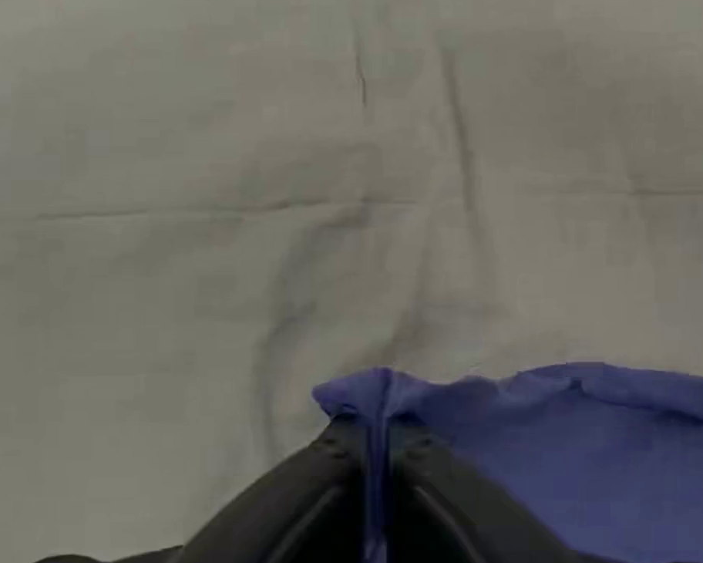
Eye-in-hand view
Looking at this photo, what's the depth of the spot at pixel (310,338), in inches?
8.9 inches
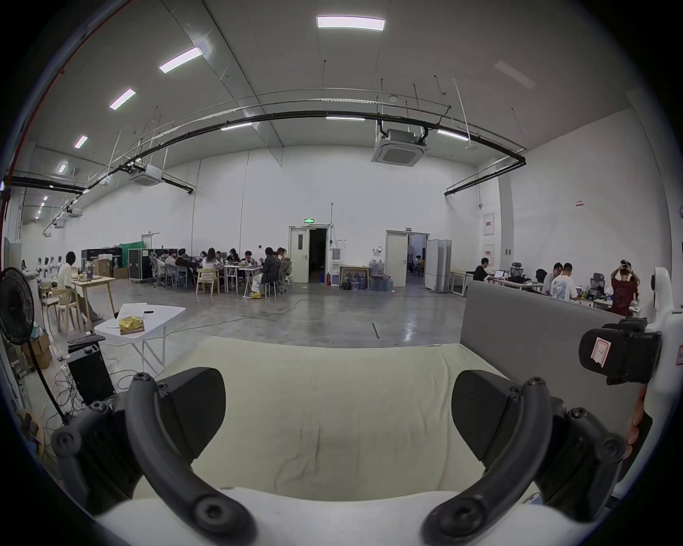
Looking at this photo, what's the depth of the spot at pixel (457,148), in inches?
227.7 inches
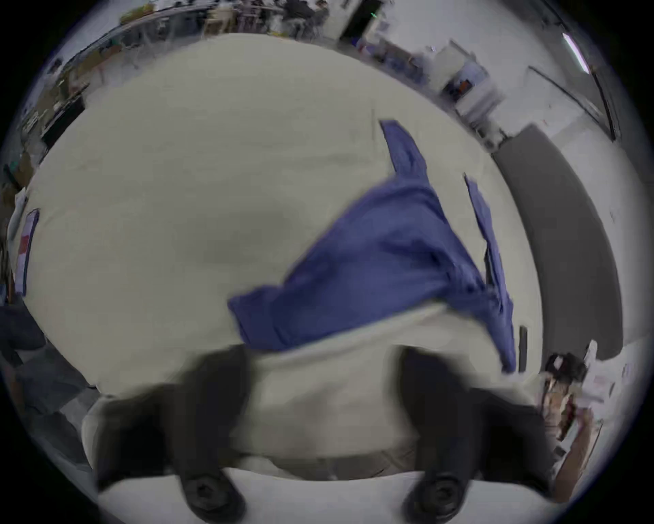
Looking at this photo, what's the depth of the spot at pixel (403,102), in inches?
23.8 inches
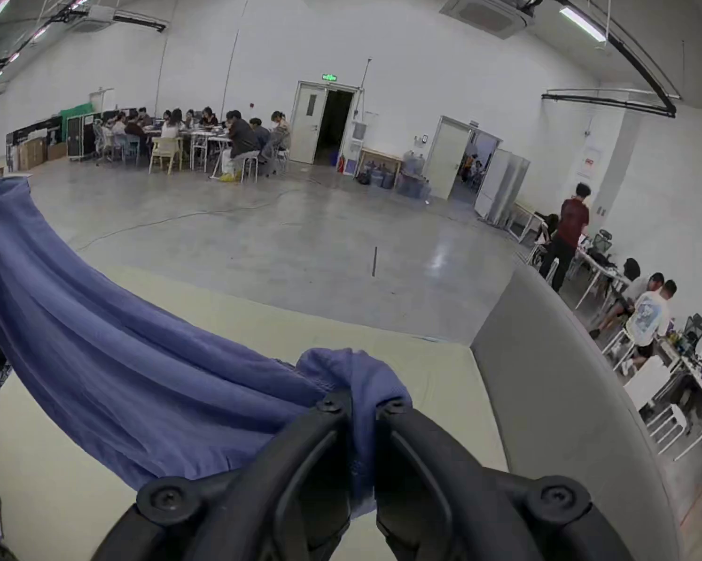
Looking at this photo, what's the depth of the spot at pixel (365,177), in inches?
232.6 inches
